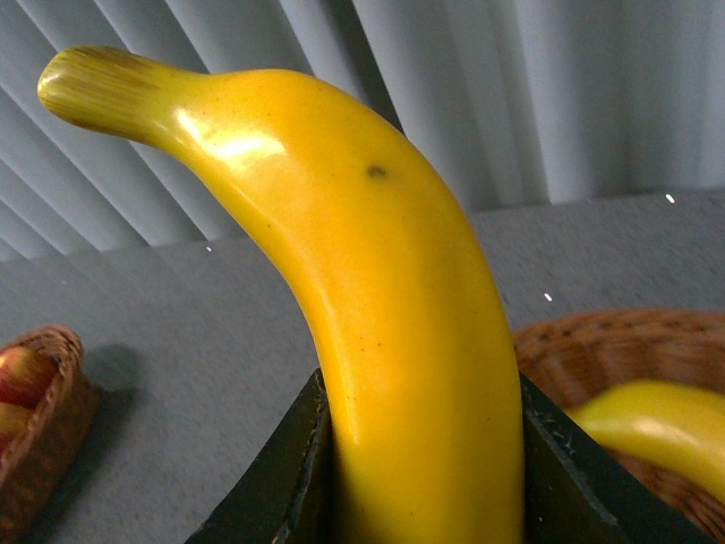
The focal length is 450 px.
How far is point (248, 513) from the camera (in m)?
0.061
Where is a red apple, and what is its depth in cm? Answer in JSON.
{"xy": [28, 371], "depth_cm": 44.6}
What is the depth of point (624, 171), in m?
0.397
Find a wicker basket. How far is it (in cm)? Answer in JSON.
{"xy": [574, 356], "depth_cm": 23.1}
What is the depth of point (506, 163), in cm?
44.3
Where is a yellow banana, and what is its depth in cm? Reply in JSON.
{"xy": [668, 424], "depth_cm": 19.8}
